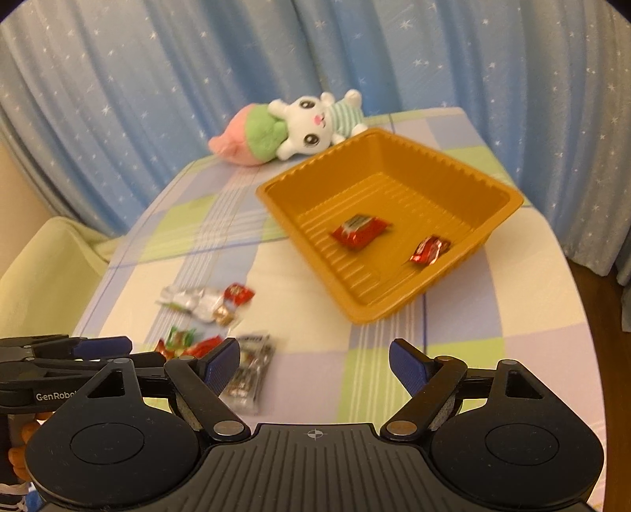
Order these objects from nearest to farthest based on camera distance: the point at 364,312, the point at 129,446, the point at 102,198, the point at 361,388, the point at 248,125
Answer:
the point at 129,446
the point at 364,312
the point at 361,388
the point at 248,125
the point at 102,198

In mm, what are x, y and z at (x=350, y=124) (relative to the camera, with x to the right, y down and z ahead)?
(71, -293, 528)

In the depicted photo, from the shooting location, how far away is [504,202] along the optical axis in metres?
0.252

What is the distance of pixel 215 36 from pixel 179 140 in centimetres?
37.4

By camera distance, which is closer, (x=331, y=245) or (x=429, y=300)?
(x=429, y=300)

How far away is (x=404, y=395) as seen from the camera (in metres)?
0.226

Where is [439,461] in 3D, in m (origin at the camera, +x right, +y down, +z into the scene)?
(0.024, 0.036, 0.044)

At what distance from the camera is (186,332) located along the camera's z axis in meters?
0.337

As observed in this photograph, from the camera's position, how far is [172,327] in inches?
13.76

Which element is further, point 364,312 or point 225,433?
point 364,312

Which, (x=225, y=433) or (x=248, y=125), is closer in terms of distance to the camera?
(x=225, y=433)

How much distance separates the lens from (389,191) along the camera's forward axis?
1.330 ft

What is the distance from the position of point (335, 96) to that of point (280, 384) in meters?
0.686

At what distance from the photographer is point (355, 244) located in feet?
1.088

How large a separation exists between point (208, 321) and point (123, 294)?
0.854 feet

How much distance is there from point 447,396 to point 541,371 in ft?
0.678

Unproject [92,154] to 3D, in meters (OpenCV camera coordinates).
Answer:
(-0.934, -0.501, 0.910)

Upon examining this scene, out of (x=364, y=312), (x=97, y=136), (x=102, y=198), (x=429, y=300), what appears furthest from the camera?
(x=102, y=198)

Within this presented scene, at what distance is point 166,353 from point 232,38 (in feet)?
2.646

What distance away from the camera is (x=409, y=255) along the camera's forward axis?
1.054 ft

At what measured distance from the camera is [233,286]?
14.25 inches

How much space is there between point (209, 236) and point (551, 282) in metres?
0.503

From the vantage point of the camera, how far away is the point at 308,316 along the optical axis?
1.036ft
